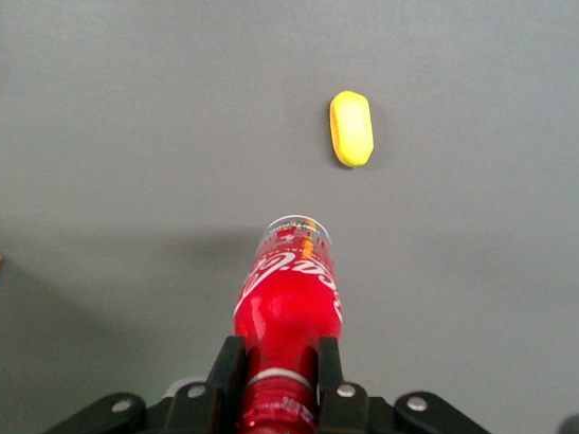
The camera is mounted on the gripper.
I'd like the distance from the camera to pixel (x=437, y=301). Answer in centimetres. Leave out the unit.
53.8
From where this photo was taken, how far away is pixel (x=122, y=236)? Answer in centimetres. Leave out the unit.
52.5
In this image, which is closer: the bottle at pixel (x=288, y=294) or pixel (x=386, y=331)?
bottle at pixel (x=288, y=294)
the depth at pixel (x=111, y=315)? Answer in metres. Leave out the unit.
0.557
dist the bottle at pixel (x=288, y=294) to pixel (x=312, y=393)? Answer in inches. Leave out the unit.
1.9
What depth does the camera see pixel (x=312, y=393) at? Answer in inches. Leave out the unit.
5.1
